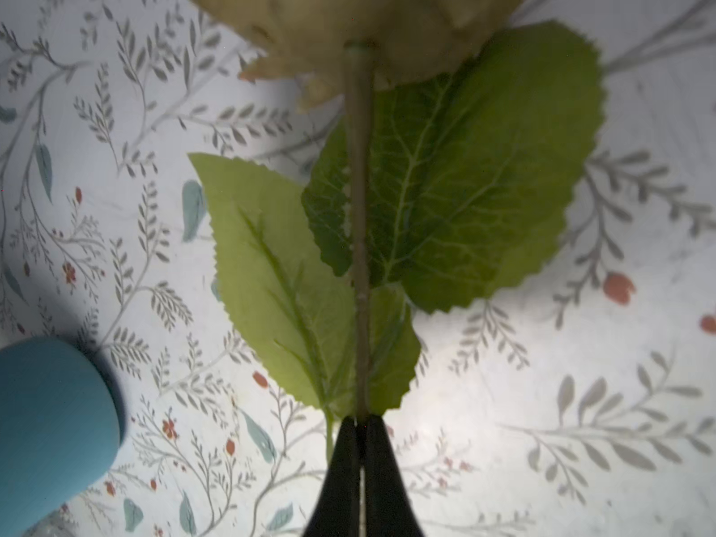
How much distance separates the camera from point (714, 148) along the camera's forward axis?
0.266 feet

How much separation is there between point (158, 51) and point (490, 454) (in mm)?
222

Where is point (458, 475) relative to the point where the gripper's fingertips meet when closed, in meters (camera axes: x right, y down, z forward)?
(0.041, 0.034, 0.033)

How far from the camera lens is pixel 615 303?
96 millimetres

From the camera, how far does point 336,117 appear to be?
0.117 m

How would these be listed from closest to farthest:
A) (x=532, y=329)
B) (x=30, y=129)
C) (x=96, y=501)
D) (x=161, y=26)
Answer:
(x=532, y=329) → (x=161, y=26) → (x=30, y=129) → (x=96, y=501)

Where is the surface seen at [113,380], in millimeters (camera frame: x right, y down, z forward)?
(-160, 69, 203)

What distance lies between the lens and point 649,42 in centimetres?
8.1

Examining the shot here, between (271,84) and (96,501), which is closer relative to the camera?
(271,84)

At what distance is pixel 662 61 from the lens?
0.081 m

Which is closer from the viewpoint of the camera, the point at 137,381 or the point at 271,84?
the point at 271,84

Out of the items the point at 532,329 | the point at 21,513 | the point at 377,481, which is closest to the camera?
the point at 377,481

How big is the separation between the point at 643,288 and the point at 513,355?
44 mm

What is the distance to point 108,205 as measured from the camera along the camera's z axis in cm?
17.3

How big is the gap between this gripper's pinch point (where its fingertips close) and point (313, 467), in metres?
0.080

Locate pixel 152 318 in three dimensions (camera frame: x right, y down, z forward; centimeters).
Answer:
(-11.9, 2.7, 17.8)

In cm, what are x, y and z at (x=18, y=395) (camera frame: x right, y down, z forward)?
(-18.1, 6.3, 16.5)

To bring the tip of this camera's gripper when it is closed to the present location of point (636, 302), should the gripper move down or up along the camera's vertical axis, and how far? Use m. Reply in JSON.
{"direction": "up", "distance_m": 0.038}

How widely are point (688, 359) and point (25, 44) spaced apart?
0.336 metres

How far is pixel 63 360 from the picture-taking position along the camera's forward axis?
18.7 cm

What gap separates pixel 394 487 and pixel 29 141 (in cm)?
26.9

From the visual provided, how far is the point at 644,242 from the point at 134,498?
1.061 feet

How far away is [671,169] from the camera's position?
8.5 centimetres

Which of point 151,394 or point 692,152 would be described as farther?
point 151,394

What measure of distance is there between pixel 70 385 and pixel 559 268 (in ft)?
0.847

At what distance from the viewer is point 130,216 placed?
0.169m

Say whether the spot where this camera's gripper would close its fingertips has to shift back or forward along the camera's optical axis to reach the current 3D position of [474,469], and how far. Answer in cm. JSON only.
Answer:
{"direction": "forward", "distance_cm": 3.0}
